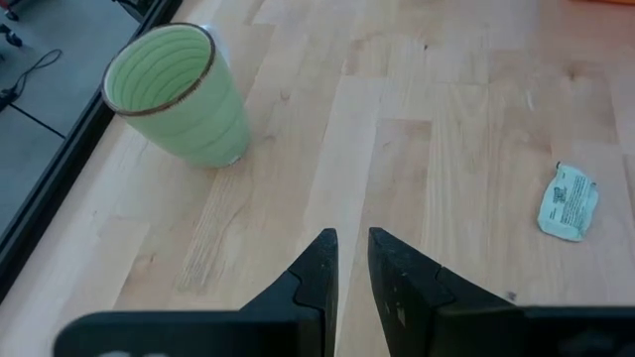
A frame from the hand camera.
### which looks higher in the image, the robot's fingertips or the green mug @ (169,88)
In the image, the green mug @ (169,88) appears higher than the robot's fingertips.

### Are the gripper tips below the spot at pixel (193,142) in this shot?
Yes.

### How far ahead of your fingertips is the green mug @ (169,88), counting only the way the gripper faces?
Something like 19.2cm.

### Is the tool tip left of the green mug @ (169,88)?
No

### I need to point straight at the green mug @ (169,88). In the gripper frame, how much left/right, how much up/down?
Shift 14.2cm left and 3.7cm up.

